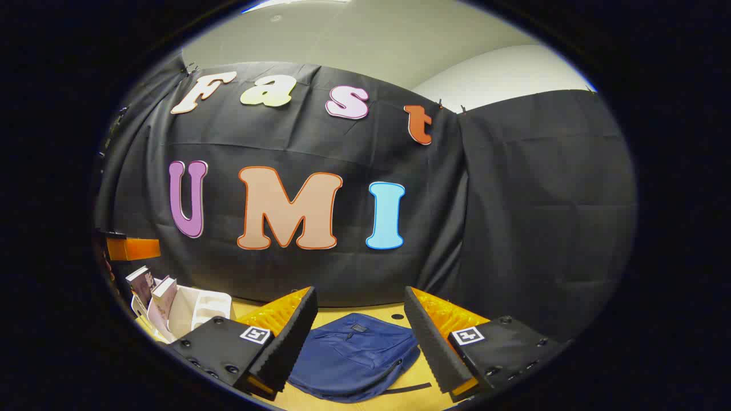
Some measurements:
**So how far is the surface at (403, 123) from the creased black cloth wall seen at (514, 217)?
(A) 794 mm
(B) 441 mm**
(A)

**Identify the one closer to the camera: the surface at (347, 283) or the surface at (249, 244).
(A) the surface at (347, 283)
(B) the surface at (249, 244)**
(B)

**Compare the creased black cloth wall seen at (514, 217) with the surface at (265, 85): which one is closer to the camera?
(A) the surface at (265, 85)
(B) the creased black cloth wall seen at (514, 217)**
(A)

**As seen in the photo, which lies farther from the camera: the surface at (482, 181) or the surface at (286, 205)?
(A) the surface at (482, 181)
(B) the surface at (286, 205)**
(A)

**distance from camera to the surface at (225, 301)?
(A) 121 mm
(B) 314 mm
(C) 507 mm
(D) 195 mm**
(B)

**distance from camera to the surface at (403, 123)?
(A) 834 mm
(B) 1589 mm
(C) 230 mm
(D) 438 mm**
(A)

